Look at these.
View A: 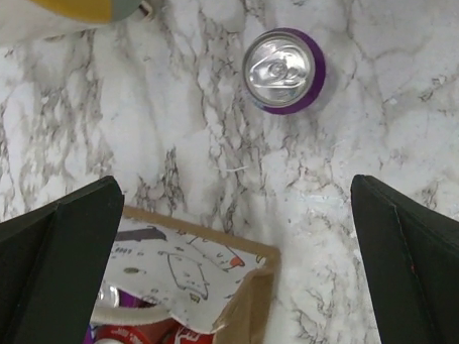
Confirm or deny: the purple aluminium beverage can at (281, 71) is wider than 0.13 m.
no
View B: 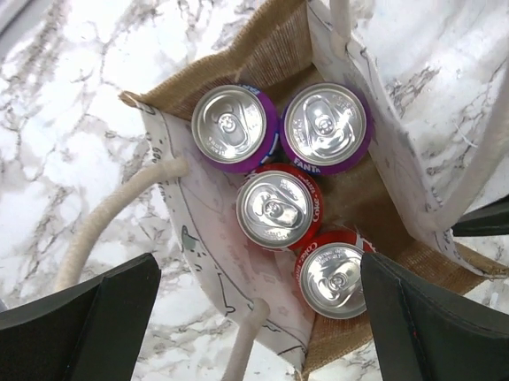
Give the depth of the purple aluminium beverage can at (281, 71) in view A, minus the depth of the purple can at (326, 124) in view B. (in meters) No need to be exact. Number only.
0.05
